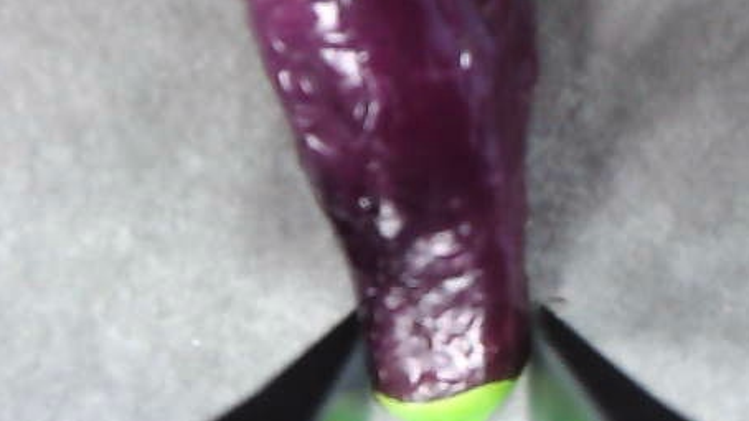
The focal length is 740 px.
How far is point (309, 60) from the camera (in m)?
0.086
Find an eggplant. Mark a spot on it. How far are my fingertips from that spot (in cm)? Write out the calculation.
Where the fingertips would meet: pixel (454, 322), depth ≈ 13.4 cm
Eggplant: pixel (393, 33), depth ≈ 8.3 cm
Forward = object depth - fingertip depth = 8.3 - 13.4 = -5.1 cm
Right of the fingertips ≈ -0.7 cm
Down from the fingertips ≈ -4.2 cm
Straight-line distance = sqrt(forward^2 + right^2 + down^2) = sqrt((-5.1)^2 + (-0.7)^2 + (-4.2)^2) = 6.6 cm
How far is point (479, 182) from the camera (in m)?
0.095
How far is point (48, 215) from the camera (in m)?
0.139
